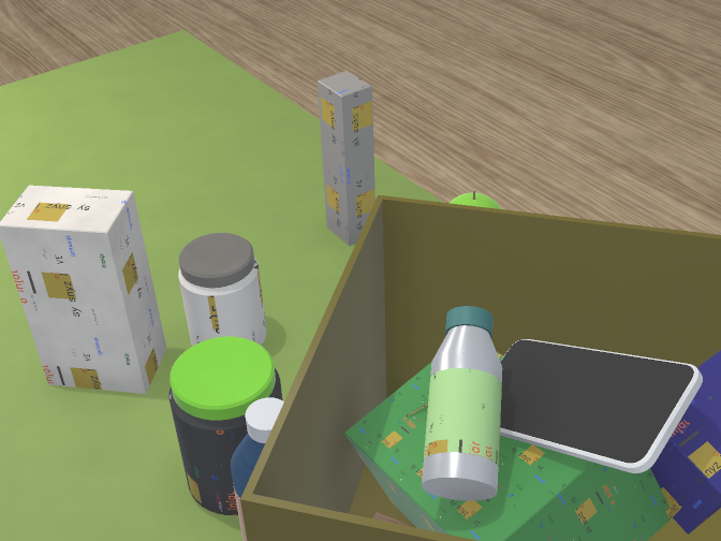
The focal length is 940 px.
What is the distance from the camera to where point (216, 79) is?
4.539ft

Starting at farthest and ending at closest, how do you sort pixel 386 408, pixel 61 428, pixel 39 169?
pixel 39 169 → pixel 61 428 → pixel 386 408

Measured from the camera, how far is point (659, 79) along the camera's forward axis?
2.674m

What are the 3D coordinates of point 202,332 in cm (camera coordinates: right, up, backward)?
(-14.9, -5.8, -87.6)

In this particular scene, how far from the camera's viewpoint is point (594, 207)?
2.183 meters

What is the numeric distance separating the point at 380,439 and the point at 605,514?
0.167m

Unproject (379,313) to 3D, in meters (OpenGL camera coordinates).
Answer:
(0.015, -0.035, -0.764)

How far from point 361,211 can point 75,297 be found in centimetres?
34.3

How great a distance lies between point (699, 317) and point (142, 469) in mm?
468

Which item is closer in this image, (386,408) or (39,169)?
(386,408)

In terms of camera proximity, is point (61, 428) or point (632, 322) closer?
point (632, 322)

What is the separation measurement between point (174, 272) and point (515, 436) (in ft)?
1.747

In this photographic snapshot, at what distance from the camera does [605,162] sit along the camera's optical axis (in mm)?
2337

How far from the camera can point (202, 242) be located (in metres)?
0.876

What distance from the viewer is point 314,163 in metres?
1.185

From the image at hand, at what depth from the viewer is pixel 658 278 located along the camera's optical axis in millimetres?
697

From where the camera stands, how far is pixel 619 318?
28.66 inches

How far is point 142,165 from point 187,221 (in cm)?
15.1

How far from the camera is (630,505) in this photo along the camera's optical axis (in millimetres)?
575

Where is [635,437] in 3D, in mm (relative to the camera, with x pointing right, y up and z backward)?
(152, -92, -523)

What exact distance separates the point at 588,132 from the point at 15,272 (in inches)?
75.39

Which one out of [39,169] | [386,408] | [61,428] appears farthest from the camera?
[39,169]
